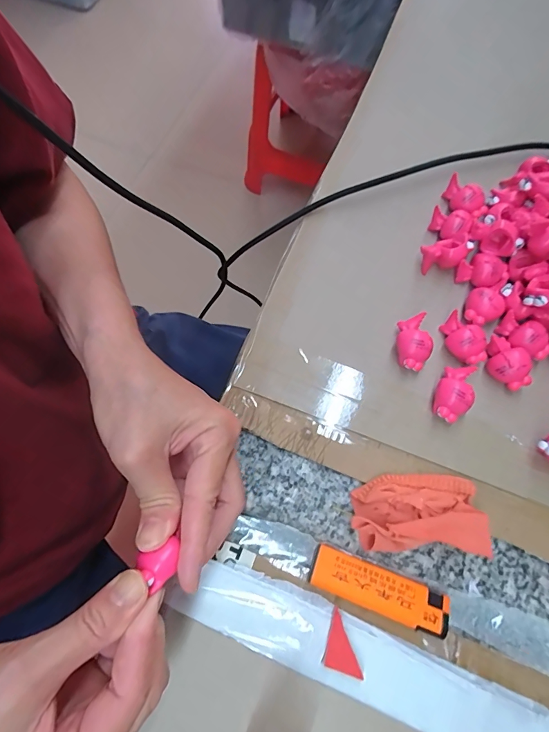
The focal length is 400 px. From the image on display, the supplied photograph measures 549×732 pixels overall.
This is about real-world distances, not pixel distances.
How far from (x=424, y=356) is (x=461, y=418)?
0.156ft

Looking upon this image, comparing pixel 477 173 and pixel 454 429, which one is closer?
pixel 454 429

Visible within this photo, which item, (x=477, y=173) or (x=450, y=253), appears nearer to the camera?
(x=450, y=253)

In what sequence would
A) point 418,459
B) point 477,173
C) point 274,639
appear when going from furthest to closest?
point 477,173
point 418,459
point 274,639

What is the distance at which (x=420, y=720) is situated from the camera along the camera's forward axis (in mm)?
216

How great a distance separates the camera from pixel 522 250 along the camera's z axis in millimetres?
299

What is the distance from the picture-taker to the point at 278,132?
136.7 cm

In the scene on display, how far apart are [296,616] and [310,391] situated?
0.14 meters

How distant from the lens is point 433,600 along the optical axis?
23.4 cm

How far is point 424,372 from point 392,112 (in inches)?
52.59

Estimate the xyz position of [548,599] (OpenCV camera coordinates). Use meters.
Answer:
(0.165, 0.141, 0.240)

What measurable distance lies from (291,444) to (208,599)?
10.5 cm

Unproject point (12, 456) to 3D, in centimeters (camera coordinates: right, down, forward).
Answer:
(-16.4, 5.7, 25.0)

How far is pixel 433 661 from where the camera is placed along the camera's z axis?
0.23 metres

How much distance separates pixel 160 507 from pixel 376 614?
14.3 cm

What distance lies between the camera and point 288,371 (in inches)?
11.12

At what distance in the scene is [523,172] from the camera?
12.38 inches

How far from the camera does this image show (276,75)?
772 mm

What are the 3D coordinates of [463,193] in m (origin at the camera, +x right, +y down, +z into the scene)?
(0.148, -0.135, 0.313)

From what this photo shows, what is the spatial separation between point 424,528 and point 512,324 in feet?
0.51

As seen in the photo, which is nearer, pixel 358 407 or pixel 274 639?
pixel 274 639

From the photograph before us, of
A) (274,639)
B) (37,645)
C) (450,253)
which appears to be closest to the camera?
(37,645)

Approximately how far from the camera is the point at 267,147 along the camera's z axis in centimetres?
111.1
